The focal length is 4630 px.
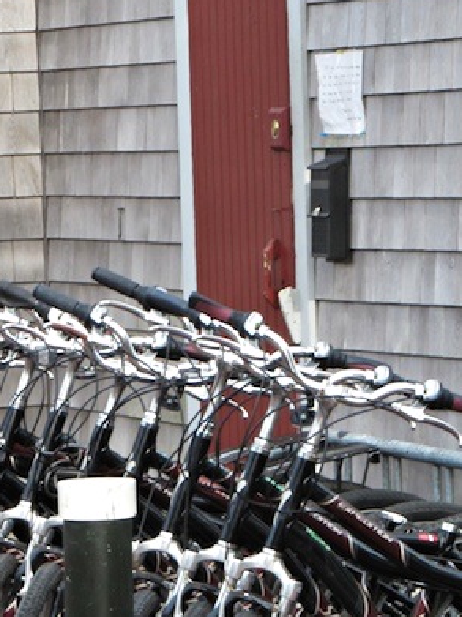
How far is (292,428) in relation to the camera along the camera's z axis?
1672 cm

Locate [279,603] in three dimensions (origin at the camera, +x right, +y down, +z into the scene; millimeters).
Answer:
(109, 658, 10344)

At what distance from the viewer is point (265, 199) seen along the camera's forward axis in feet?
55.2

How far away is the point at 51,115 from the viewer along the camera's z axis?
1997cm

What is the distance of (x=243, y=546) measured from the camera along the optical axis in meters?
10.9

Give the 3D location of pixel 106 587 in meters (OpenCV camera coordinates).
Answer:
(-0.21, 0.47, 7.78)

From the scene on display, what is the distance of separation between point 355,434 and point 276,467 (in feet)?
10.9

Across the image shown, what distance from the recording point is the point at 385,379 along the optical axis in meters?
10.5

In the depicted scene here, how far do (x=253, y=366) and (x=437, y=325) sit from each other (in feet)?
13.5

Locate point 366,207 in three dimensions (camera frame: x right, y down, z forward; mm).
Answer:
(453, -337, 15456)

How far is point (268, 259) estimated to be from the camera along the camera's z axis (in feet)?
54.9

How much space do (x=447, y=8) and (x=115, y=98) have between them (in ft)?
15.9

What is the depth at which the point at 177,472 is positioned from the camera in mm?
11652

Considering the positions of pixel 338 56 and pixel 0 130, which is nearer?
pixel 338 56

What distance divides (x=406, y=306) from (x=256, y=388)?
423 cm

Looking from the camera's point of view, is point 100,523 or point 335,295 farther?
point 335,295

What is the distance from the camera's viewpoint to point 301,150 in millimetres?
16022

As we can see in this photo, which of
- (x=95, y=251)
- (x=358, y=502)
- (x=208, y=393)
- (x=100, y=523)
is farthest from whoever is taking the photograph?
(x=95, y=251)

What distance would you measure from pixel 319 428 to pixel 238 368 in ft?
1.30

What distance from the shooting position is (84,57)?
63.8ft

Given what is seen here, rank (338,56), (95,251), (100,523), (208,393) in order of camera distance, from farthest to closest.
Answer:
(95,251), (338,56), (208,393), (100,523)

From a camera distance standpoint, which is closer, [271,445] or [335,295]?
[271,445]

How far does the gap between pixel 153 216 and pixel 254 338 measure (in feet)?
25.5
